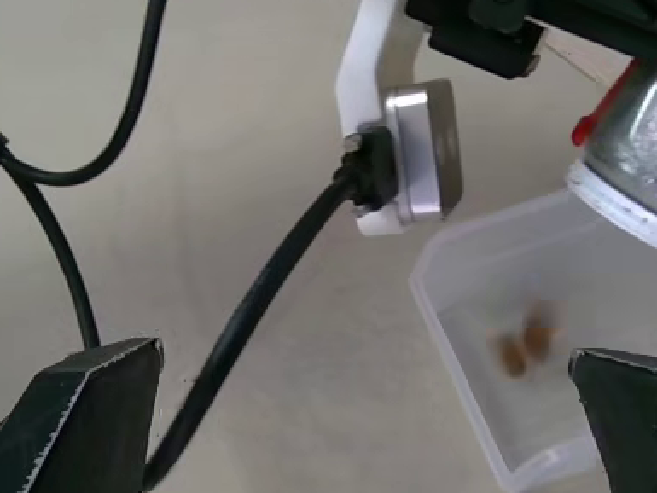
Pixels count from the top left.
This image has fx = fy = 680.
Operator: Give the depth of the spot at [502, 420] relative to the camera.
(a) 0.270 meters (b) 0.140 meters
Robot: (a) 0.270 meters
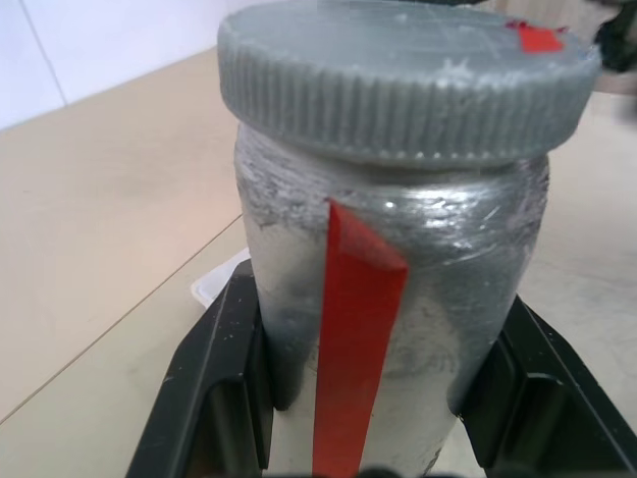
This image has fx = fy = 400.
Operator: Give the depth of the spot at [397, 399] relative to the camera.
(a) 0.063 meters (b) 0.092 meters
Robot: (a) 0.063 meters
